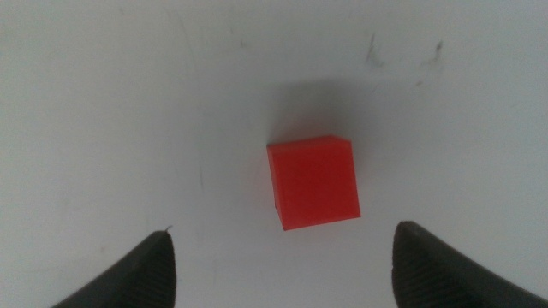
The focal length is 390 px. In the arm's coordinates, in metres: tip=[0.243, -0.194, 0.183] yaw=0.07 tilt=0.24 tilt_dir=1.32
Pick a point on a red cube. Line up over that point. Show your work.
Red cube: pixel (312, 181)
Where the gripper would land: (265, 164)
Error right in the image ≈ 0.026 m
Error up in the image ≈ -0.005 m
Image right, in the arm's axes = (cos(yaw), sin(yaw)) = (cos(0.07), sin(0.07)) = (0.998, 0.070)
Image up, in the arm's axes = (-sin(yaw), cos(yaw)) = (-0.070, 0.998)
Move = error right × image right + error up × image up = 0.026 × (0.998, 0.070) + (-0.005) × (-0.070, 0.998) = (0.026, -0.003) m
Target = tip + move = (0.243, -0.194) + (0.026, -0.003) = (0.269, -0.197) m
Length of the move = √(0.026² + (-0.003)²) = 0.026 m
Already lined up (within 0.02 m)? 0.026 ≥ 0.02, so no
